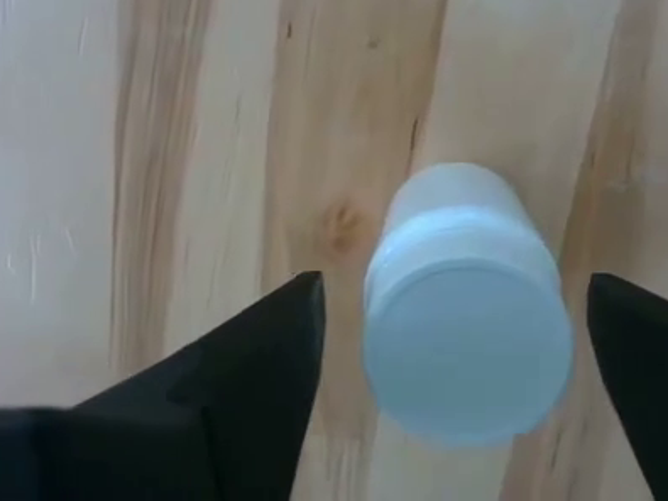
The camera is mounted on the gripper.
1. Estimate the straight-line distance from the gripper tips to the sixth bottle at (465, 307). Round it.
1 inch.
